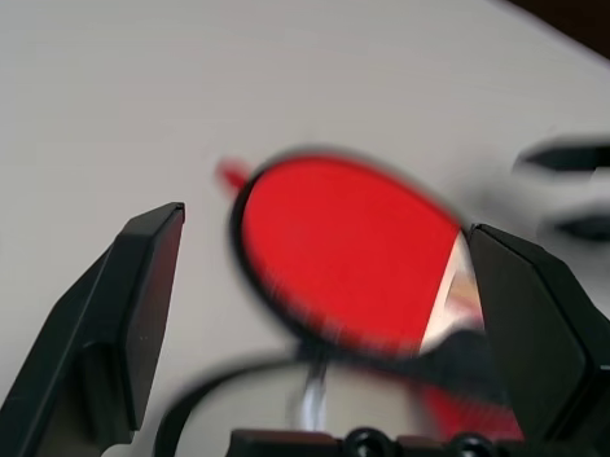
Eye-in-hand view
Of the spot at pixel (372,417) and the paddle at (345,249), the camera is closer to the spot at pixel (372,417).
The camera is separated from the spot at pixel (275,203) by 351 mm.
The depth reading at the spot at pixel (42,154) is 325 mm.
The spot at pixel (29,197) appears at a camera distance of 302 mm.
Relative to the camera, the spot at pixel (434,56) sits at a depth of 572 mm.
